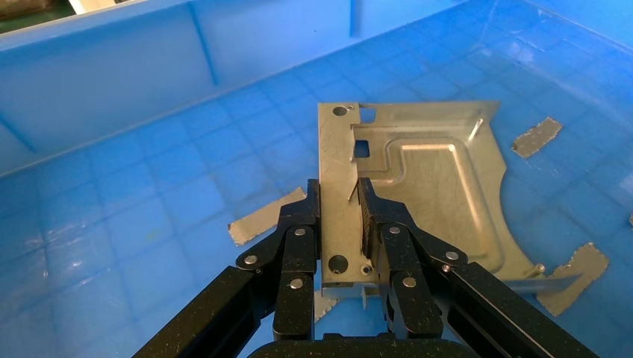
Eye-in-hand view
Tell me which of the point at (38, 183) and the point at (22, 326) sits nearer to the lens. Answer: The point at (22, 326) is in front.
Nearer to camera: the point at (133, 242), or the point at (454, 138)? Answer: It looks like the point at (133, 242) is nearer.
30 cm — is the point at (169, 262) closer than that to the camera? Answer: yep
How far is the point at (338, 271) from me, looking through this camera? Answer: The camera is 14.3 cm from the point at (338, 271).
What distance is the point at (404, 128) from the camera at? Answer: Roughly 25.8 cm from the viewpoint.
